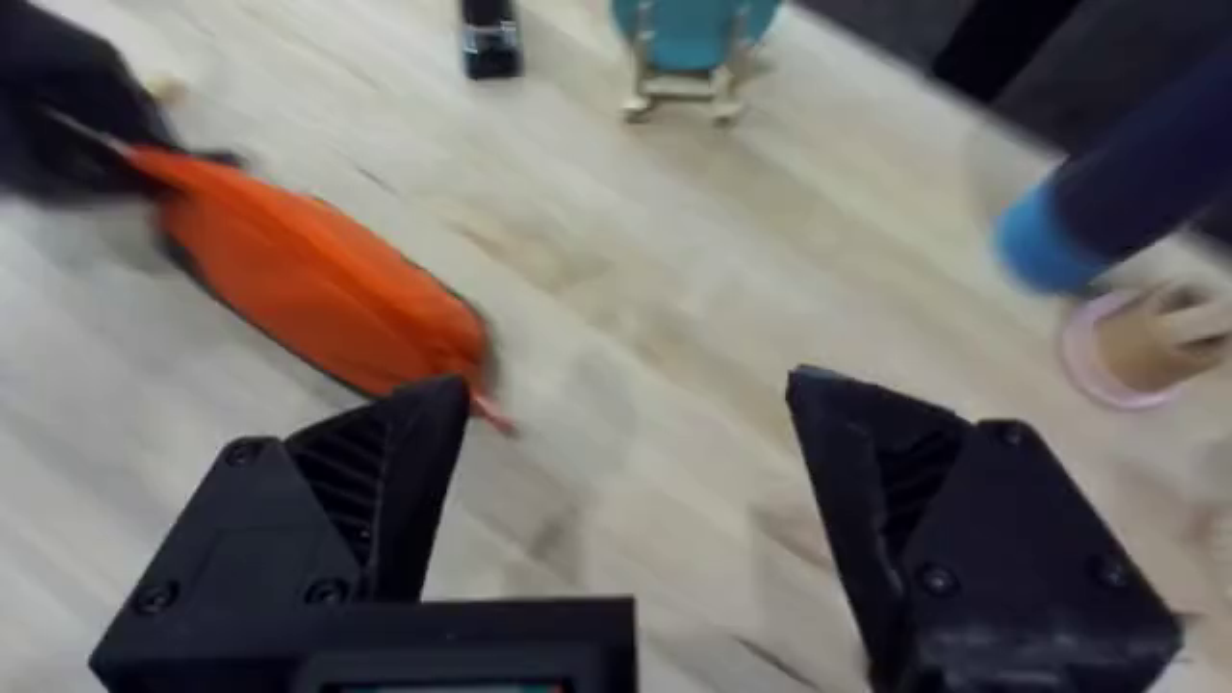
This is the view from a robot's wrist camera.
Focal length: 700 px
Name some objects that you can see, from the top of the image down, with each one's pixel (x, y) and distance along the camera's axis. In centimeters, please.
black plastic object: [491, 39]; 50.7 cm
teal miniature chair: [680, 49]; 50.2 cm

